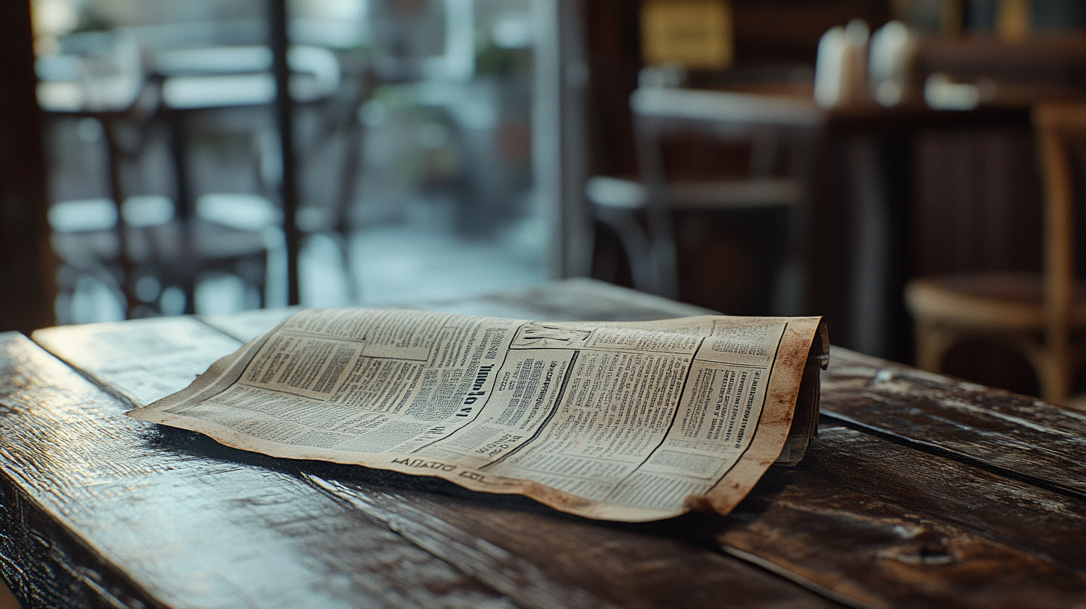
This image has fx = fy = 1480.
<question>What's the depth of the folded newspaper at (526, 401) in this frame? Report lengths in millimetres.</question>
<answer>From where the picture was taken, the folded newspaper at (526, 401) is about 784 mm away.</answer>
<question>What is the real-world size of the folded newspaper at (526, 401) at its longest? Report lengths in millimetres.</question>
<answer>The span of the folded newspaper at (526, 401) along its longest direction is 360 mm.</answer>
